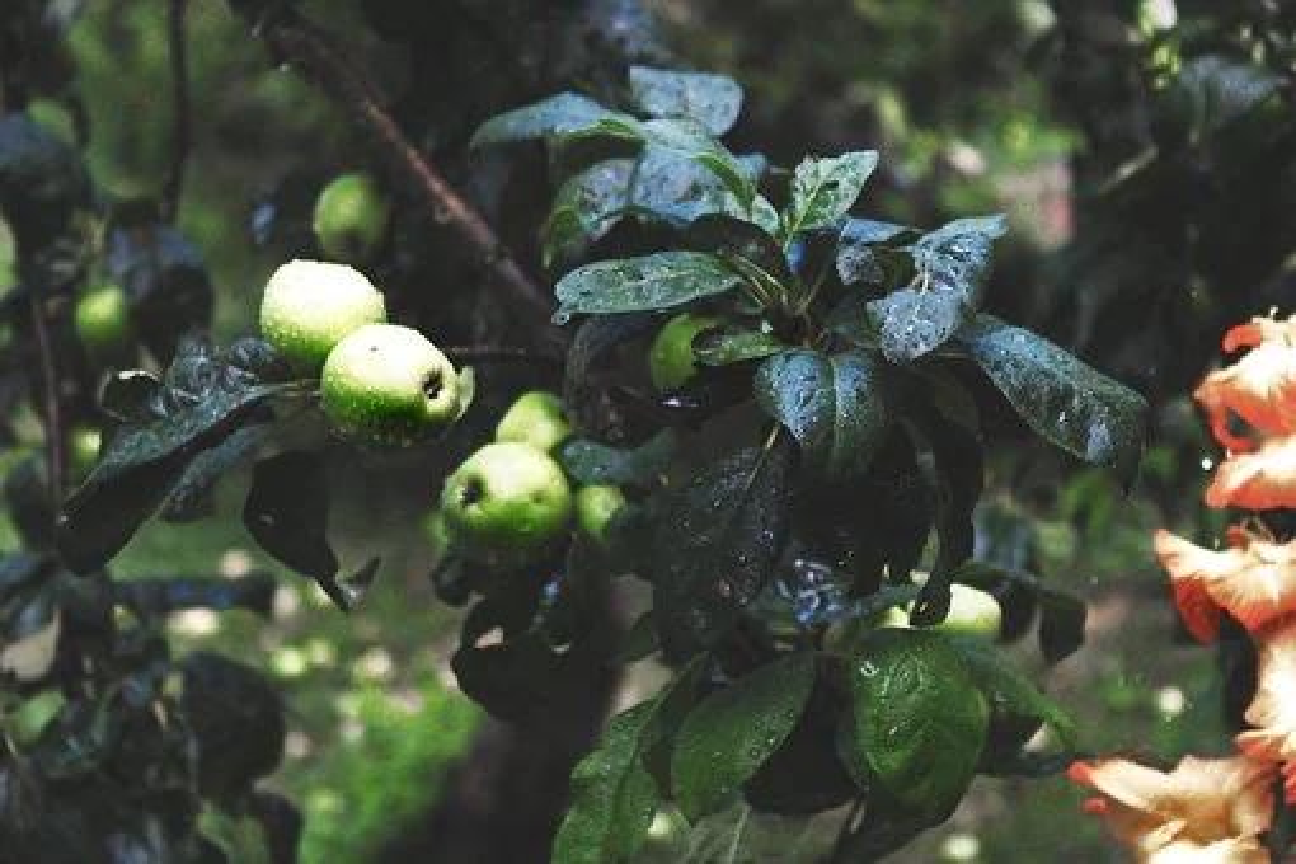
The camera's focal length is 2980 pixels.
**Depth reading at the dark green leaf at pixel 158,448?
A) 1085 millimetres
B) 596 millimetres**
A

**Which sits further from the lens, the glossy leaf at pixel 717,547 or pixel 400,250?
A) pixel 400,250
B) the glossy leaf at pixel 717,547**
A

**how far is the green fruit at pixel 390,387 from pixel 913,738 in real life
A) 229 millimetres
B) 149 millimetres**
A

**Not the pixel distance, the real one: how far is the flower petal at pixel 1182,801 from pixel 1292,400?
A) 159 millimetres
B) 91 millimetres**
A

**Distance from the glossy leaf at pixel 717,547 to the dark green leaf at pixel 158,448?
A) 207 millimetres
B) 354 millimetres**
A

